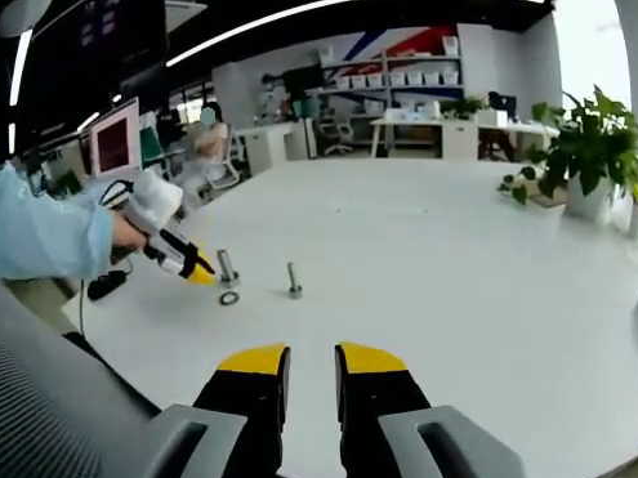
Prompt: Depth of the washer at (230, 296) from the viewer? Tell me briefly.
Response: Depth: 0.44 m.

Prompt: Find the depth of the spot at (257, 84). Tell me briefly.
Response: 5.58 m or so.

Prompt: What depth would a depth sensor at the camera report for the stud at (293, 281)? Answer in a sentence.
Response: Its depth is about 0.42 m.

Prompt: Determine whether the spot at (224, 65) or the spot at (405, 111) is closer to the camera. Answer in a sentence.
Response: The spot at (405, 111) is closer.

